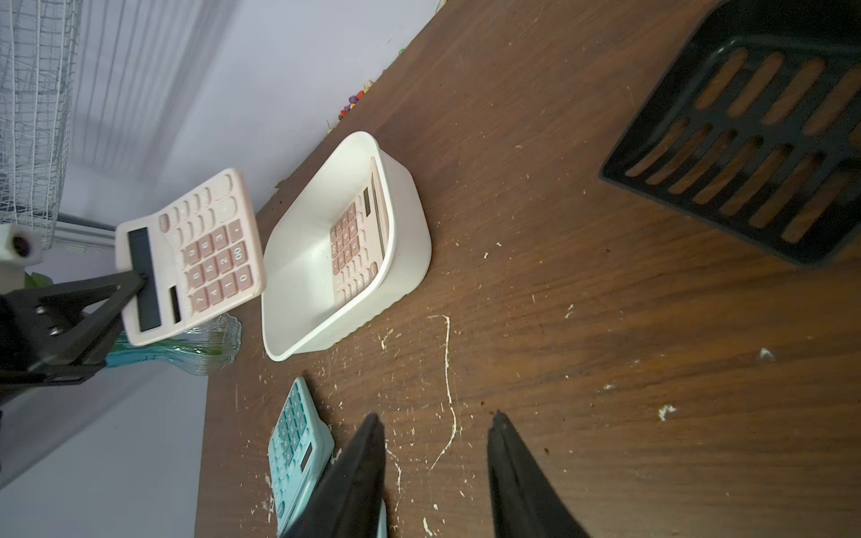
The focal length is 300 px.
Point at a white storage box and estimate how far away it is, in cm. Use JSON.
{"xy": [291, 290], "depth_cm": 39.4}
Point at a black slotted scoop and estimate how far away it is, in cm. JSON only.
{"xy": [740, 144], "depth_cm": 16.2}
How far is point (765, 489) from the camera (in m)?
0.140
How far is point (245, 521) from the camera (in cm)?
45.2
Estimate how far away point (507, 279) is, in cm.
24.0
